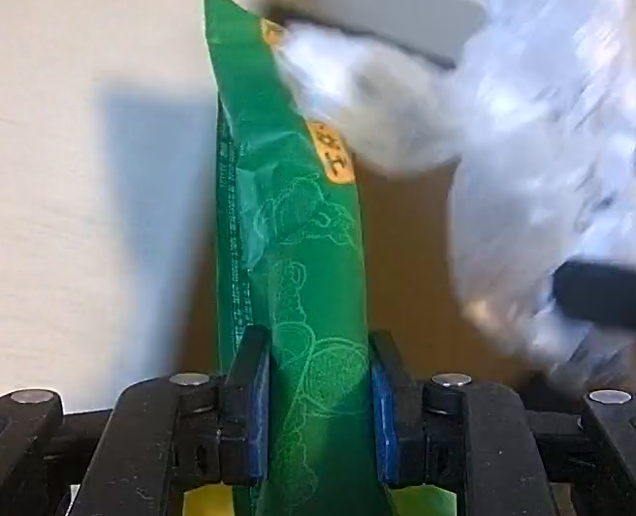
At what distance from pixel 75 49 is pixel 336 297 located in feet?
0.660

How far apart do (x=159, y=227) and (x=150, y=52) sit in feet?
0.316

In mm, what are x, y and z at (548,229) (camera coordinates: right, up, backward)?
(68, 7, -209)

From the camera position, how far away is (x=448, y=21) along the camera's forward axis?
0.454 meters

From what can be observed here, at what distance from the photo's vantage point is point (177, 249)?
24.3 centimetres

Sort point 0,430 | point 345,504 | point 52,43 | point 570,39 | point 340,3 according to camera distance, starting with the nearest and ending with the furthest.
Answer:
point 0,430
point 345,504
point 570,39
point 52,43
point 340,3

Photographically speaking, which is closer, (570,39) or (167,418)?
(167,418)

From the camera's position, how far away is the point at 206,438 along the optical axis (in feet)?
0.332

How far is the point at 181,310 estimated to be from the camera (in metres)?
0.230

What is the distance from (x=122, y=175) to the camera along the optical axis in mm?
254

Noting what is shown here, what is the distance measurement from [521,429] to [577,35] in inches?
5.66

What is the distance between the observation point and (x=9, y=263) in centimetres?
21.7

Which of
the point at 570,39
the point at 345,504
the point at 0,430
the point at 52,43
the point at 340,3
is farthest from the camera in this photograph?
the point at 340,3

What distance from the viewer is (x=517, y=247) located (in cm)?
21.3

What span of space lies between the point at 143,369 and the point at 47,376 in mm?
29

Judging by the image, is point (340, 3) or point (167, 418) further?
point (340, 3)

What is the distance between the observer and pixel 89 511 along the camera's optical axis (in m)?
0.071

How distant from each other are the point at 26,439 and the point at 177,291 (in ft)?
0.489

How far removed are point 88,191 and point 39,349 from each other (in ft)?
0.212

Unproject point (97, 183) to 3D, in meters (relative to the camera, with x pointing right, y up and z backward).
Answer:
(-0.077, 0.025, -0.248)

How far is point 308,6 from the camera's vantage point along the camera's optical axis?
1.470ft

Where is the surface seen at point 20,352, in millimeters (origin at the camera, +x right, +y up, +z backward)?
(-86, -29, -201)

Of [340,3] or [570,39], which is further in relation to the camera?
[340,3]
